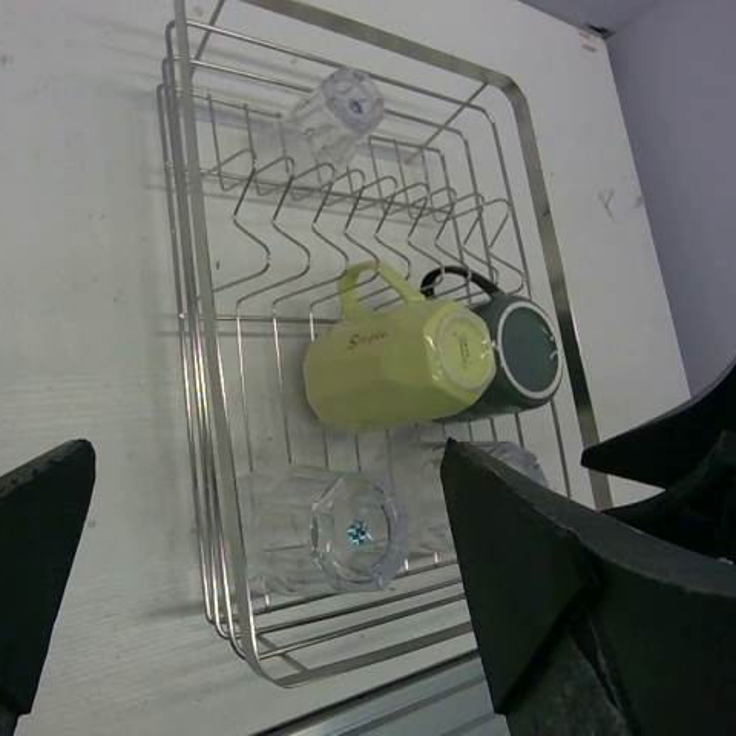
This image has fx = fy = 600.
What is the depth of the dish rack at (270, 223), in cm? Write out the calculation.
Real span: about 30.6 cm
Edges: (180, 348), (570, 311)
Apparent span = sqrt((570 - 180)^2 + (348 - 311)^2) = 392 px
Depth = focal length * real span / apparent span = 600 * 30.6 / 392 = 46.8 cm
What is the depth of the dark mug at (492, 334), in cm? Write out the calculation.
Real span: about 10.2 cm
Edges: (485, 277), (503, 412)
Apparent span = sqrt((503 - 485)^2 + (412 - 277)^2) = 136 px
Depth = focal length * real span / apparent span = 600 * 10.2 / 136 = 45.0 cm
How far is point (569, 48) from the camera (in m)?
0.785
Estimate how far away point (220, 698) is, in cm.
38.0
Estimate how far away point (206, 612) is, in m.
0.384
